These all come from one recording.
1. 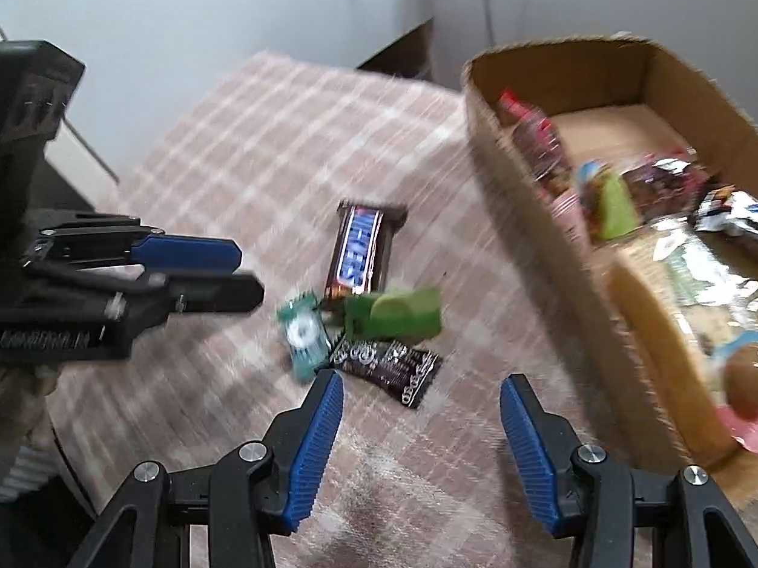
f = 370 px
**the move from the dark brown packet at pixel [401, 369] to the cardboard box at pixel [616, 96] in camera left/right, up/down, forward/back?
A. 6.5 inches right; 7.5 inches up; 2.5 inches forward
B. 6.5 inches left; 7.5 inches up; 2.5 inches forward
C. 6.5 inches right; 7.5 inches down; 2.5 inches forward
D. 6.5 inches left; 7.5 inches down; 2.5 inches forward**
A

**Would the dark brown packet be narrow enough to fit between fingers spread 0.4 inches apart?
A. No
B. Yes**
A

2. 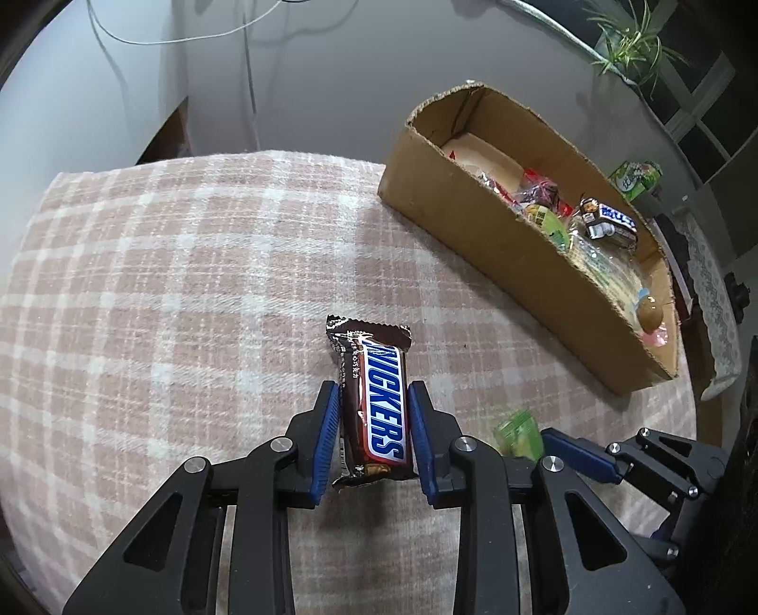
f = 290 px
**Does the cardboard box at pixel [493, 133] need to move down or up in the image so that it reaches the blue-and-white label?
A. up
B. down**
B

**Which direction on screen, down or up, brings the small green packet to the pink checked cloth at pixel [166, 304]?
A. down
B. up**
B

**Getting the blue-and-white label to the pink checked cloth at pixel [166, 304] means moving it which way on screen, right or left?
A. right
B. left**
B

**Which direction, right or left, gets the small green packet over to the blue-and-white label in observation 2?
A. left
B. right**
A

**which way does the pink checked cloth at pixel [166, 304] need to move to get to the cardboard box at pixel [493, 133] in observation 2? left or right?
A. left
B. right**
B

